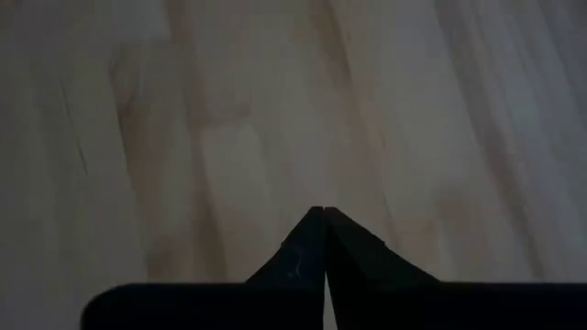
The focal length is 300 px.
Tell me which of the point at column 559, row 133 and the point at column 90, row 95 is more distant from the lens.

the point at column 559, row 133

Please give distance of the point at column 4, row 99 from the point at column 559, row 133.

47.0 cm

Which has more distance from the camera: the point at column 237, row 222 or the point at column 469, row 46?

the point at column 469, row 46

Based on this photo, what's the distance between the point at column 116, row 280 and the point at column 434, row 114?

28.0 cm

